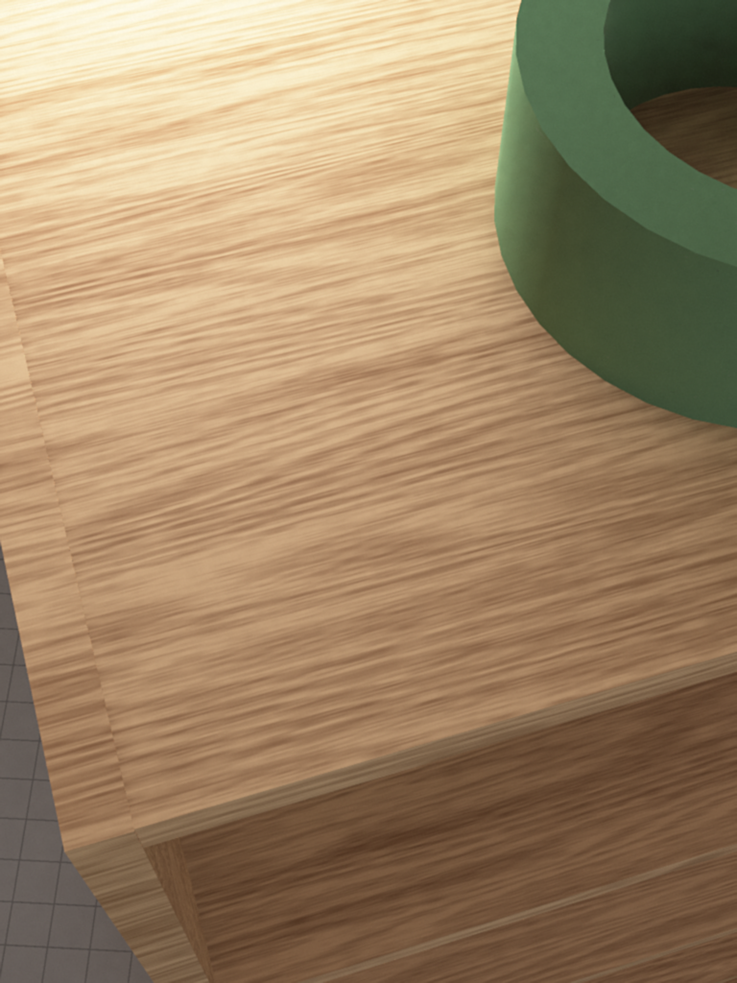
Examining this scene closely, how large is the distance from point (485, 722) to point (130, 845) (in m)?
0.07

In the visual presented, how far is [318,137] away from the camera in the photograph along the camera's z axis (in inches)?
12.64

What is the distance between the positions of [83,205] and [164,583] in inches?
3.67

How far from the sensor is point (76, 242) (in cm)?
30.6

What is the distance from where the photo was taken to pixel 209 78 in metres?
0.33

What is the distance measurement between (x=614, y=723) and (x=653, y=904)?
0.19m

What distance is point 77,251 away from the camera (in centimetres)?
30.5

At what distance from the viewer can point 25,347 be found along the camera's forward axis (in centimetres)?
29.3

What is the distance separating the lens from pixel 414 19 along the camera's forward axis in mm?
339

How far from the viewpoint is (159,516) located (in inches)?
10.81

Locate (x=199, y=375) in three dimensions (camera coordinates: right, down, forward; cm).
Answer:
(-3.4, -2.3, 29.0)

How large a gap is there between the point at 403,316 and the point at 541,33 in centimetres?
6.2

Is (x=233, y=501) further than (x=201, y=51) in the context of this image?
No

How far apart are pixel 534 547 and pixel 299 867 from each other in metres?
0.19

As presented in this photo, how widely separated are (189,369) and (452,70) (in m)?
0.10

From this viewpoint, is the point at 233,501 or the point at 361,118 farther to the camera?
the point at 361,118

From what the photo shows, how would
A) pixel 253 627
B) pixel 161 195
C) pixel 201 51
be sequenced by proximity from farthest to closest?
pixel 201 51 → pixel 161 195 → pixel 253 627

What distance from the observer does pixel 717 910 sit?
60.1 cm

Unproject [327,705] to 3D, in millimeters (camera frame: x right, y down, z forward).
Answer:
(-7, 38, 257)

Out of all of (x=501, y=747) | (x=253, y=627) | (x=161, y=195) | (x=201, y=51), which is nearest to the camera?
(x=253, y=627)

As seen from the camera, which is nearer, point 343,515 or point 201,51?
point 343,515

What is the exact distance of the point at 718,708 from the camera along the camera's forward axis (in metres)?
0.45

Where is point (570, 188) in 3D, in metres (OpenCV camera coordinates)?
(0.036, -0.055, 0.259)
